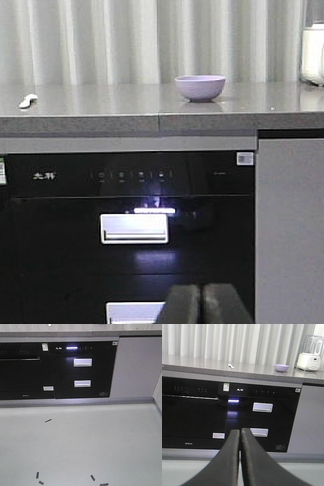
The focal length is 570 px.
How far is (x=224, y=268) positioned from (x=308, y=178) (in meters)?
0.299

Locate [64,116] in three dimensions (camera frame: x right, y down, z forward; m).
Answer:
(-0.216, -0.102, 1.303)

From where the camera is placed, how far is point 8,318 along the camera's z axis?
145.7 centimetres

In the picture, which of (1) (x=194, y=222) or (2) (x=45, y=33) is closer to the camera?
(1) (x=194, y=222)

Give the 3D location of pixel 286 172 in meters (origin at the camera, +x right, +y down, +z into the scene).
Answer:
(0.286, 0.024, 1.290)

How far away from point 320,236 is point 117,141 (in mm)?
528

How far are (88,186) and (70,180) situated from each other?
4.4cm

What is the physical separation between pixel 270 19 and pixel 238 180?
0.726 m

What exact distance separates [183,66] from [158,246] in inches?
28.87

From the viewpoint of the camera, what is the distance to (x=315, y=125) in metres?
1.248

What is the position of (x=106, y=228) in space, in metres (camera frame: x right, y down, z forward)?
(-0.131, 0.160, 1.373)

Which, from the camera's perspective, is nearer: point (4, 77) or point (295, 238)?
point (295, 238)

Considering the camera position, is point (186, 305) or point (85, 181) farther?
point (85, 181)

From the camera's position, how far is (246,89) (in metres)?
1.629

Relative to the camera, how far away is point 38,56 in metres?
1.919

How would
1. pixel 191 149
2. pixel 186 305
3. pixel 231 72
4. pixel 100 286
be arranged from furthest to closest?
pixel 231 72, pixel 100 286, pixel 191 149, pixel 186 305

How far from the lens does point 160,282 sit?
4.585 feet

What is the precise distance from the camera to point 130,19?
1897mm

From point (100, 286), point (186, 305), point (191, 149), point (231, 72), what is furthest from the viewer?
point (231, 72)

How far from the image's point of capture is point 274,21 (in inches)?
71.97

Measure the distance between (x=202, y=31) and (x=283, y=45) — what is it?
26.6 centimetres

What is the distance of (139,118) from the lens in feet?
4.213

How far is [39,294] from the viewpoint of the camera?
1.434 metres
